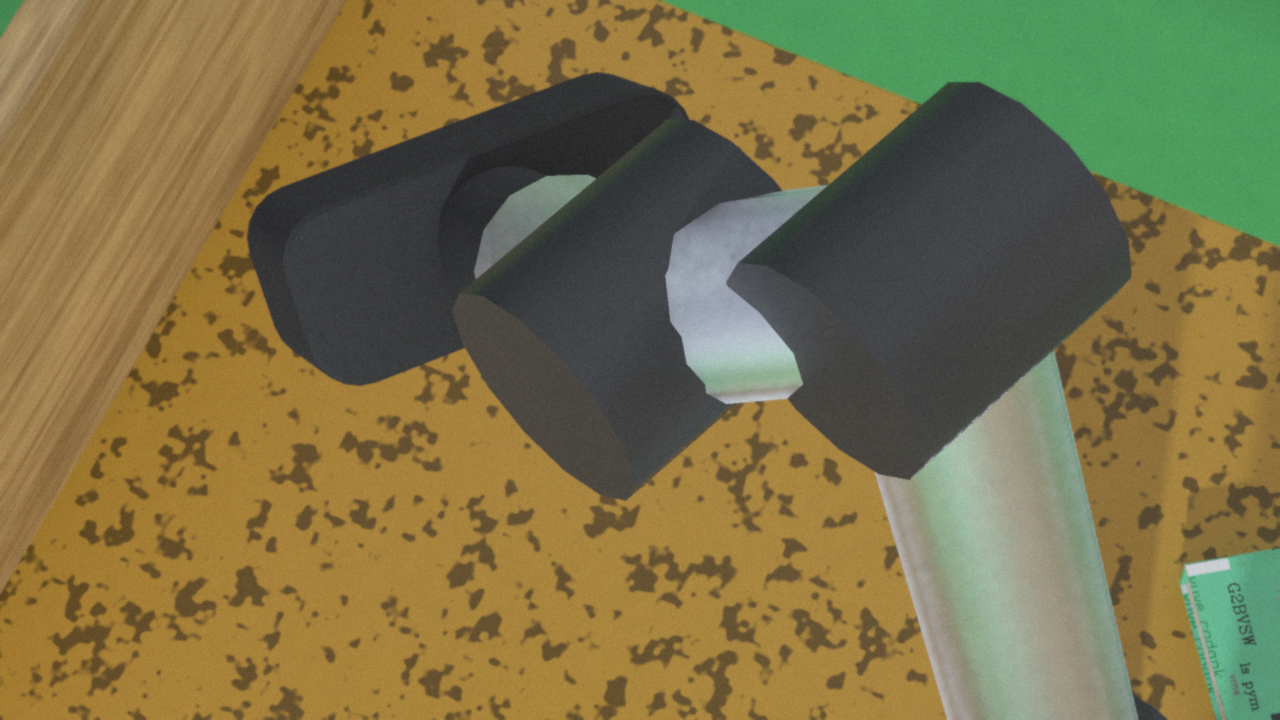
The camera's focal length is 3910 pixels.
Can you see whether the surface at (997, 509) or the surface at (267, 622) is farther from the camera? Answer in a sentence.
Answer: The surface at (267, 622) sits farther back.
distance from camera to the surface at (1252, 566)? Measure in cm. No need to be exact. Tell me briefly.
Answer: Depth: 144 cm.
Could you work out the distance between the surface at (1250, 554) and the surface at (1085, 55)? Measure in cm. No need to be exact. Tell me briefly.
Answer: Roughly 121 cm.
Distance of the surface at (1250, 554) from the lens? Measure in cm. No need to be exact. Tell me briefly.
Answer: About 144 cm.
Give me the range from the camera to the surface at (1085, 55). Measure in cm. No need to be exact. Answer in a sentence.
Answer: The depth is 262 cm.
